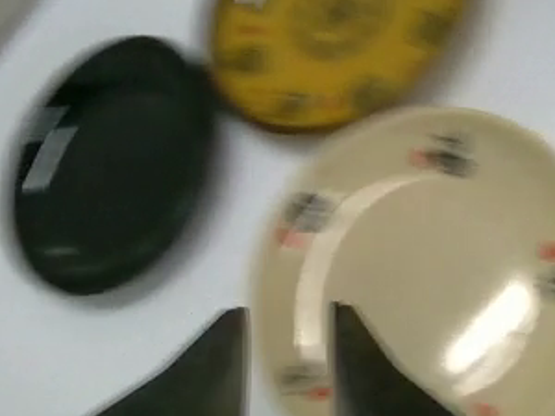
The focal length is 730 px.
closer: point (117, 21) or point (198, 363): point (198, 363)
distance from camera to point (147, 291) (centimetres): 37.3
point (350, 34) distance from lens (centimetres): 35.3
point (528, 158) depth (centimetres): 27.8
proximity winner point (320, 126) vs point (378, 379): point (378, 379)
point (528, 158) distance from point (147, 291) (centimetres): 19.8
